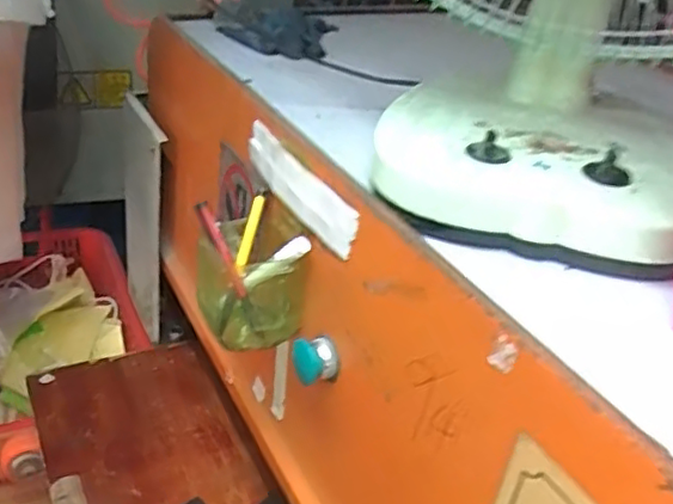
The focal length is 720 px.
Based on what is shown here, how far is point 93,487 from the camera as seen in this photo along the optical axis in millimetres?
766

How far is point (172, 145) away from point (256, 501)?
43.2cm

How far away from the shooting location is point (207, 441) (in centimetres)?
84.7

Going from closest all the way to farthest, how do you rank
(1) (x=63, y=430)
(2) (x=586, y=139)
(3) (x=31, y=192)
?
(2) (x=586, y=139)
(1) (x=63, y=430)
(3) (x=31, y=192)

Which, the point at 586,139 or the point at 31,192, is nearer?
the point at 586,139

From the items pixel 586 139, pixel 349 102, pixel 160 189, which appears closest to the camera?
pixel 586 139

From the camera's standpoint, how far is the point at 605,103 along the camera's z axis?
580 mm

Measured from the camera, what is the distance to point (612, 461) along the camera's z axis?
332mm

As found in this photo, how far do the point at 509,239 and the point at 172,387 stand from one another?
23.21 inches

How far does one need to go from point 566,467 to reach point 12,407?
94.7 cm

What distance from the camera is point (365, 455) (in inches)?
25.26

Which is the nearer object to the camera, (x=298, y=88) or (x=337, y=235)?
(x=337, y=235)

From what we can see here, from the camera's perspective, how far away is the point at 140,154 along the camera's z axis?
906 mm

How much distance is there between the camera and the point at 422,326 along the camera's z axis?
46.1 cm

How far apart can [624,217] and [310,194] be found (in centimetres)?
21.9

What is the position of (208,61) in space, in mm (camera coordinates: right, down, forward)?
(-136, -201, 751)

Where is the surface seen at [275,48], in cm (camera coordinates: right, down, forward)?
(-6.9, -22.4, 79.2)

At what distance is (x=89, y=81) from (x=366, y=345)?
105.3cm

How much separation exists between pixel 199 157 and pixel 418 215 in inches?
17.39

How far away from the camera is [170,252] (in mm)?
962

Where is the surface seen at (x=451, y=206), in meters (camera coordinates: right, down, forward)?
(0.072, -0.029, 0.471)

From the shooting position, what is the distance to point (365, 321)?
20.60 inches

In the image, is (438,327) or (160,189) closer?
(438,327)
